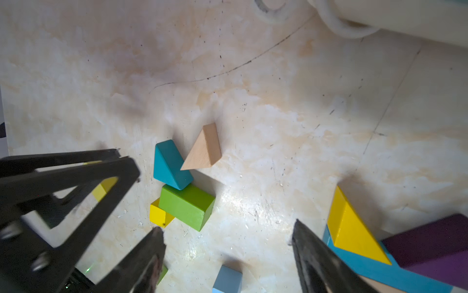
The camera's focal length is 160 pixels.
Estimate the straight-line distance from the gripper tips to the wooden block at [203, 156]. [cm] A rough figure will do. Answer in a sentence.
The gap is 9 cm.
